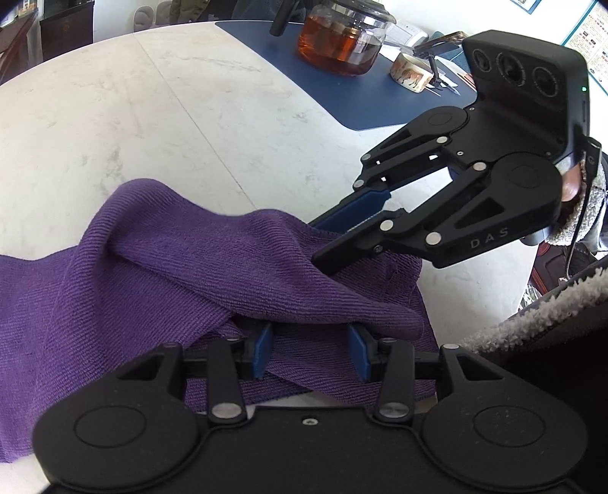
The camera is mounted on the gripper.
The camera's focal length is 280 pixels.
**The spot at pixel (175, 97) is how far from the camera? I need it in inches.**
8.7 inches.

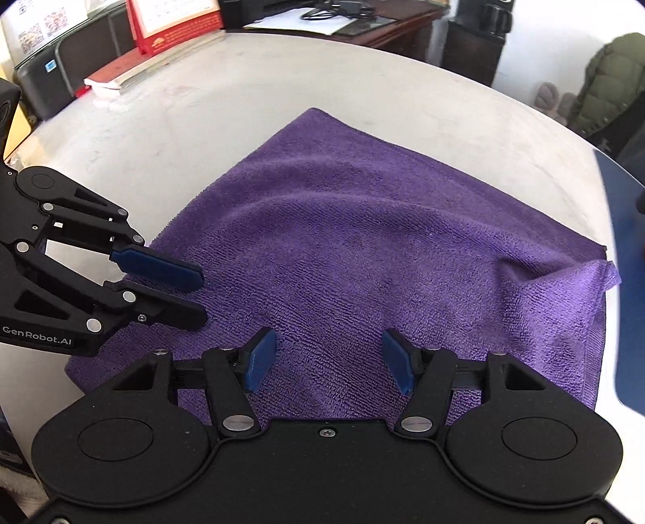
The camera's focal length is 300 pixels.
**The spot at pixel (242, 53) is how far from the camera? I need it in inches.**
16.4 inches.

